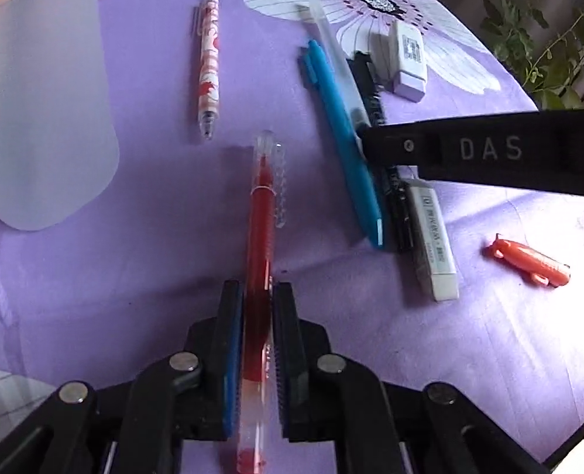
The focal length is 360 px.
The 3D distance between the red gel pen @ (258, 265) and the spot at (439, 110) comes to 166 mm.
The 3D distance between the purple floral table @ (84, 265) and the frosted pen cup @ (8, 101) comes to 69 mm.
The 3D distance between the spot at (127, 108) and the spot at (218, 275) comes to 97 mm.
